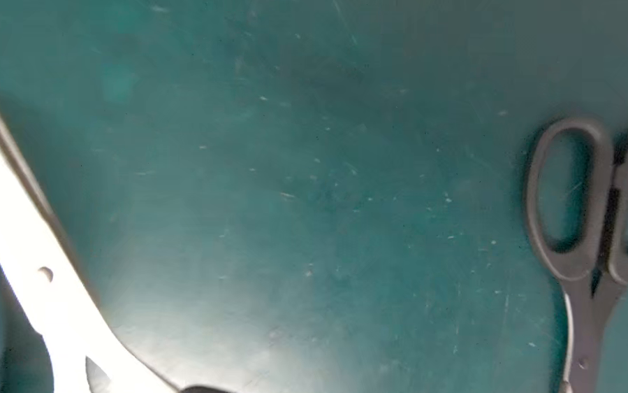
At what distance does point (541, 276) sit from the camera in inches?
8.57

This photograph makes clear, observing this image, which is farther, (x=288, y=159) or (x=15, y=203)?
(x=288, y=159)

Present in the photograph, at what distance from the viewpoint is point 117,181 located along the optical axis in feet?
0.681

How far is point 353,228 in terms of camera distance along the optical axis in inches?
8.39

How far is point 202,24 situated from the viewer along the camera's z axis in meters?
0.211

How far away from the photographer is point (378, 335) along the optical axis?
21.3 cm

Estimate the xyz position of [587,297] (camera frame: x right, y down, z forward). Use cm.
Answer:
(12.3, 4.4, 21.4)

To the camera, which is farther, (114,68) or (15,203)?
(114,68)

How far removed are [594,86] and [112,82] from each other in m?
0.210

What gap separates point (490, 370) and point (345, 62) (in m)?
0.146

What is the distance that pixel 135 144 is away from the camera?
0.684 ft

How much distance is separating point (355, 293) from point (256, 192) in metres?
0.062

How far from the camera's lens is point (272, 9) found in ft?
0.697

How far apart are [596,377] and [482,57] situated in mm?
147

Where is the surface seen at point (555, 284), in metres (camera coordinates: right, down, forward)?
(0.110, 0.039, 0.218)

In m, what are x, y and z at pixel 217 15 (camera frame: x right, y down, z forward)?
(-0.042, -0.070, 0.211)

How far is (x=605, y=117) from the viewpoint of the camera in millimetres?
220

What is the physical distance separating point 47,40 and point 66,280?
159mm

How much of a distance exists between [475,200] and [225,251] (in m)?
0.114

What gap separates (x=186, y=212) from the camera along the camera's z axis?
0.209 m
